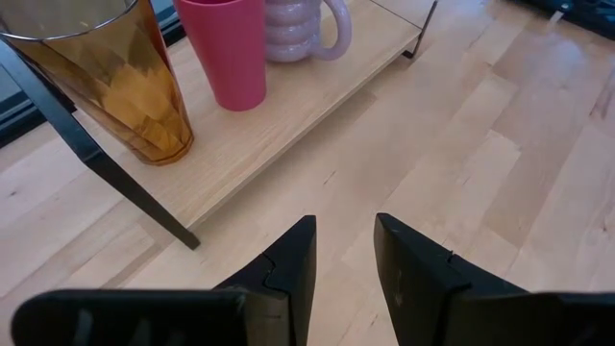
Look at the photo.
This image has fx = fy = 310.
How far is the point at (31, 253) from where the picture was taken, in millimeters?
Estimated at 310 mm.
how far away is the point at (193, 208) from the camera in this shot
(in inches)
About 11.5 in.
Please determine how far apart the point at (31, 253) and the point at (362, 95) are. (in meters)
Just about 0.419 m.
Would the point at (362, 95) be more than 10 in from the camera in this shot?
yes
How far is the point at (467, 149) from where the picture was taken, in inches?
Roughly 15.6 in from the viewpoint.
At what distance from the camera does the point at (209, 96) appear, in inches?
Roughly 14.0 in from the viewpoint.
